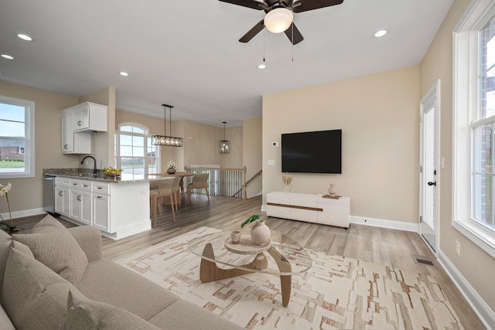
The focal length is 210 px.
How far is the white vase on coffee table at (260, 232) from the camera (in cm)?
186.8
